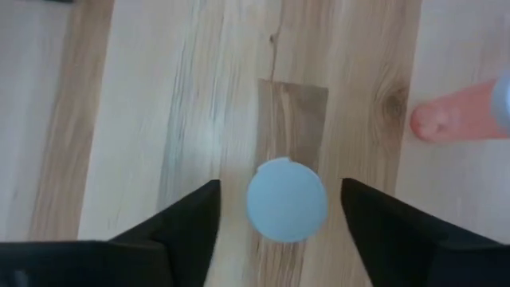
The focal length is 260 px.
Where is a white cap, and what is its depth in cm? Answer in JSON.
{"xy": [288, 198], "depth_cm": 8.2}
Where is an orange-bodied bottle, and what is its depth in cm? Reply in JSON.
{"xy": [466, 115], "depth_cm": 10.4}
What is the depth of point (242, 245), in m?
0.147
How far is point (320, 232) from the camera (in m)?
0.145
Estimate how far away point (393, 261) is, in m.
0.072
